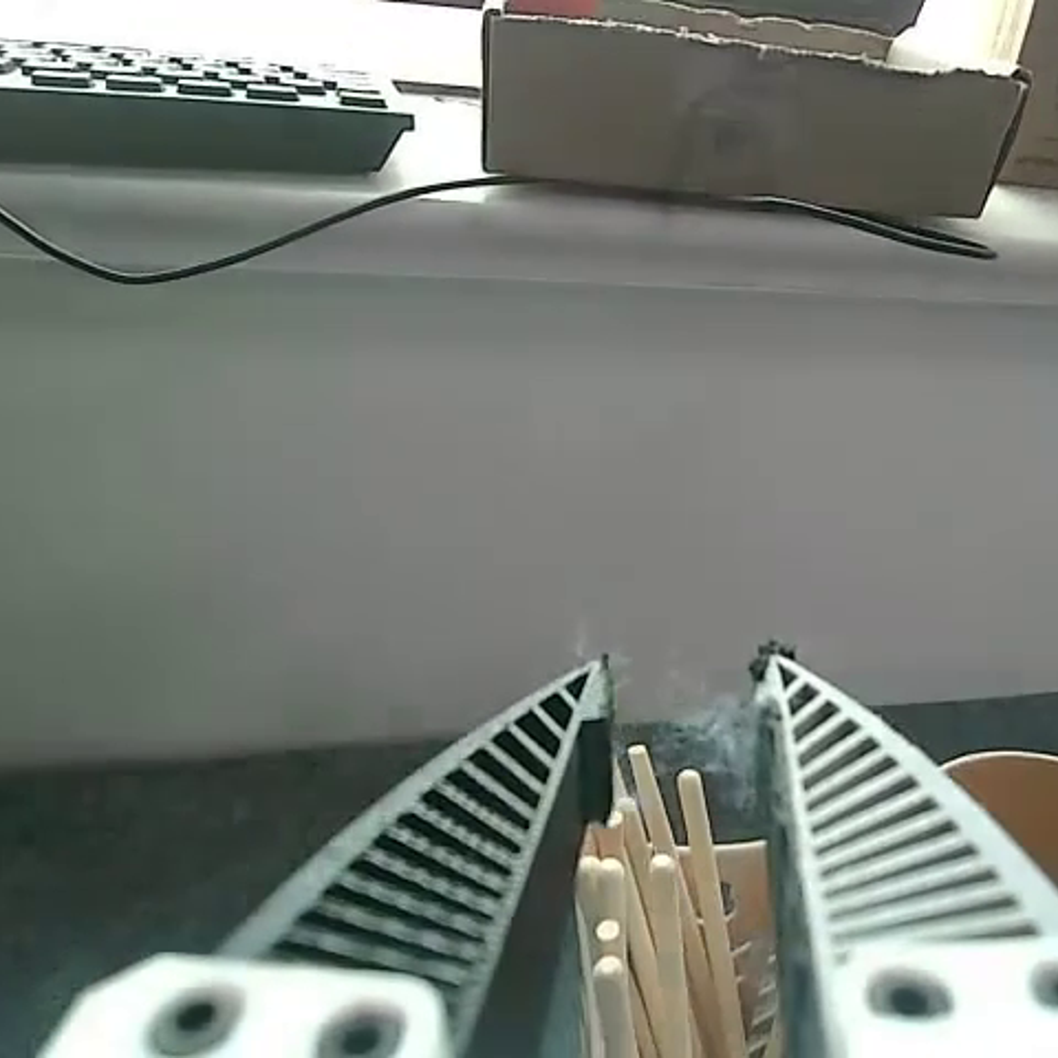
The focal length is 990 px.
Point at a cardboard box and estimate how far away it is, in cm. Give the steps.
Location: (748, 109)
Edges: (484, 90), (1008, 147)
Span in the image = sqrt((1008 - 484)**2 + (147 - 90)**2) = 527 px
Physical span ~ 18.1 cm
Depth = focal length * physical span / span in the image = 990 * 18.1 / 527 = 34.0 cm
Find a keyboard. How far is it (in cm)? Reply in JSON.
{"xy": [177, 100], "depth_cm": 30.6}
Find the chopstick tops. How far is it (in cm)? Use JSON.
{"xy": [651, 907], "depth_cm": 21.9}
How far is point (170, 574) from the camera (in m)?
0.417
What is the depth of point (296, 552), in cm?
42.4
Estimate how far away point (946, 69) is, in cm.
33.2
